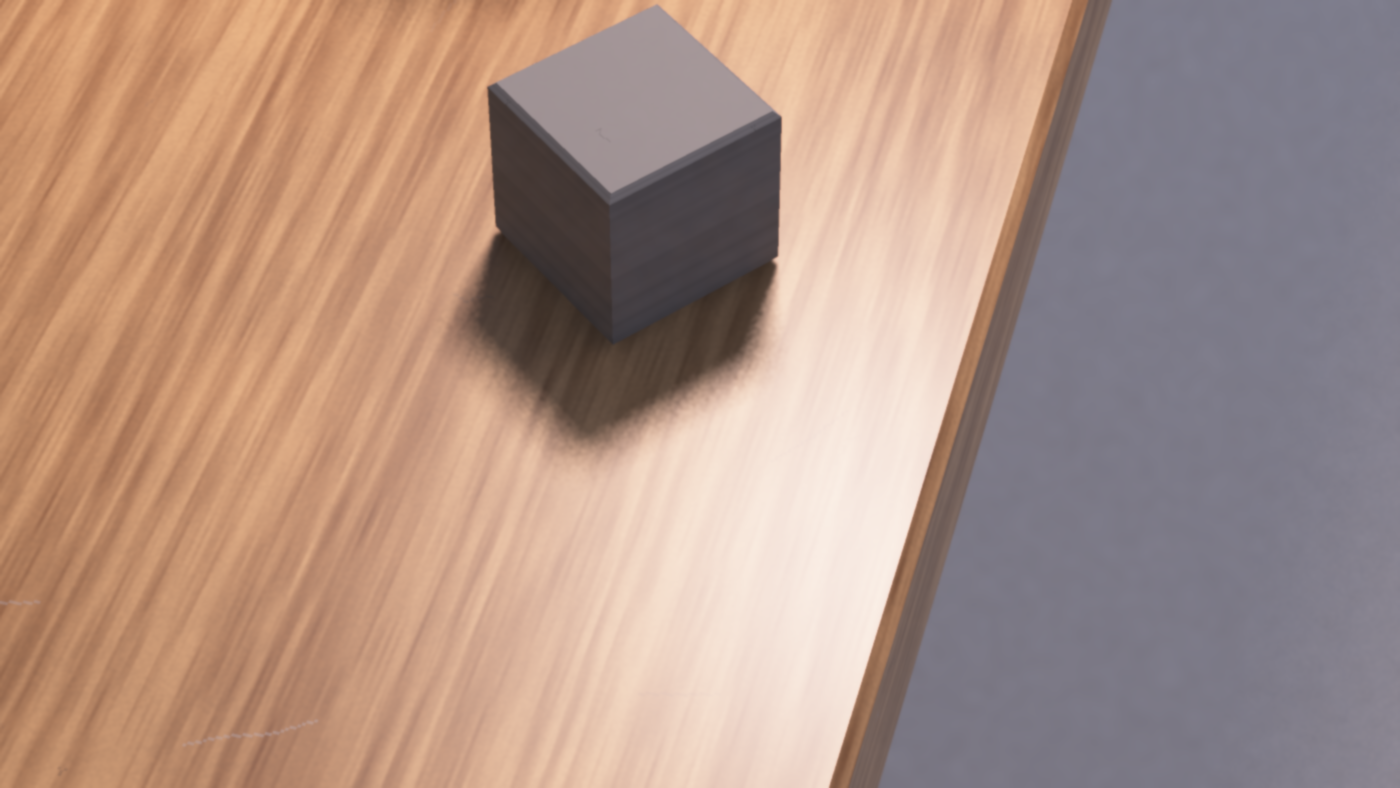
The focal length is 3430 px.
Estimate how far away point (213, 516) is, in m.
0.433
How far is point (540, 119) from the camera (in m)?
0.442
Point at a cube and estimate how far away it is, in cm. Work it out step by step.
Position in the image: (635, 172)
Edges: (571, 46), (704, 295)
Apparent size = √((704 − 571)² + (295 − 46)²) = 282 px
Actual size ≈ 3.7 cm
Depth = focal length × actual size / apparent size = 3430 × 3.7 / 282 = 45.0 cm
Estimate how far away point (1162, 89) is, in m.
1.604
